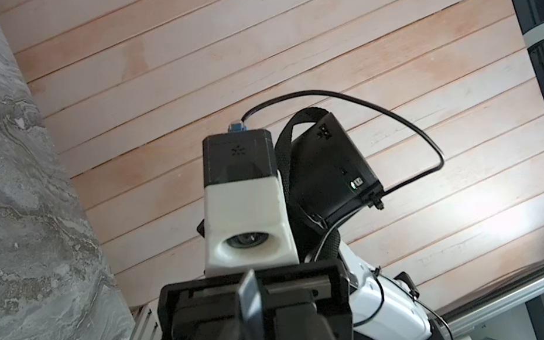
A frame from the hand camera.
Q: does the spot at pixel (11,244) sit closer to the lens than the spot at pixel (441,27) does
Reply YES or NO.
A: YES.
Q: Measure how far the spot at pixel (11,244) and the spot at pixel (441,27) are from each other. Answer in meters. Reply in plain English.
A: That's roughly 0.814 meters.
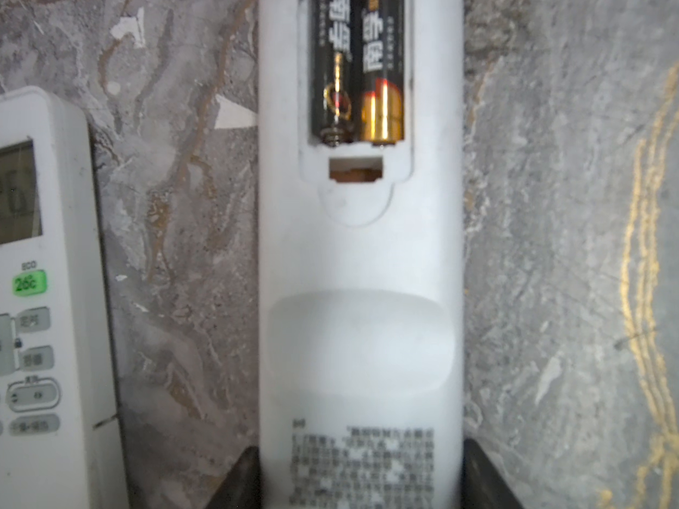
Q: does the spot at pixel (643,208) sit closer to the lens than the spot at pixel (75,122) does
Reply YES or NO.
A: YES.
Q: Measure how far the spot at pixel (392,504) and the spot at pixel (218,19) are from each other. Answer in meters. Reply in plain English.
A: That's roughly 0.135 meters.
